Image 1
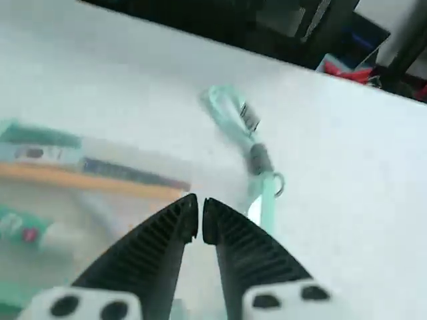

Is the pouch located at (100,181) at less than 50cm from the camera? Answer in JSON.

{"value": true}

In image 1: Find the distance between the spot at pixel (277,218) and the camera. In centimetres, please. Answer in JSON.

{"value_cm": 26.2}

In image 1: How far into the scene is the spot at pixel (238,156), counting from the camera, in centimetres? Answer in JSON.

{"value_cm": 30.4}

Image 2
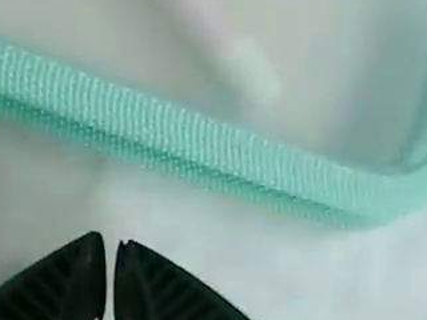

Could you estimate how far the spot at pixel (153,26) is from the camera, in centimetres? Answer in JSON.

{"value_cm": 16.2}

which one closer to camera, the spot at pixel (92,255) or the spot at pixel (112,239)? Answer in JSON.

{"value": "spot at pixel (92,255)"}

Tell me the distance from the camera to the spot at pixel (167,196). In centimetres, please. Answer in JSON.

{"value_cm": 15.9}

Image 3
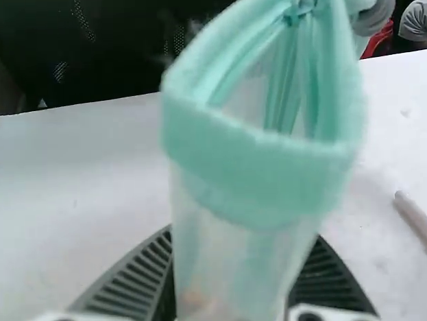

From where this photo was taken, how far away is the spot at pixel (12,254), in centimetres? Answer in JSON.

{"value_cm": 26.3}

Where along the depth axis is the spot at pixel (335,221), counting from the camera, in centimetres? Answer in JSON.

{"value_cm": 28.7}

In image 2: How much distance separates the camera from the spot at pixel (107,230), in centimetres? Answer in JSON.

{"value_cm": 15.5}

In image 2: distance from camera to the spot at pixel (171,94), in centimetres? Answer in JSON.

{"value_cm": 16.2}

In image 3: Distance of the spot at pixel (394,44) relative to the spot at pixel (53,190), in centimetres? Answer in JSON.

{"value_cm": 134.0}

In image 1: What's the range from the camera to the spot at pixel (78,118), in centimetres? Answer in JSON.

{"value_cm": 29.1}

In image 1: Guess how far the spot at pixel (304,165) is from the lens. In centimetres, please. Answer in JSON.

{"value_cm": 31.7}

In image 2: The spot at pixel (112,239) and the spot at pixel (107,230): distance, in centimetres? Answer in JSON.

{"value_cm": 0.3}

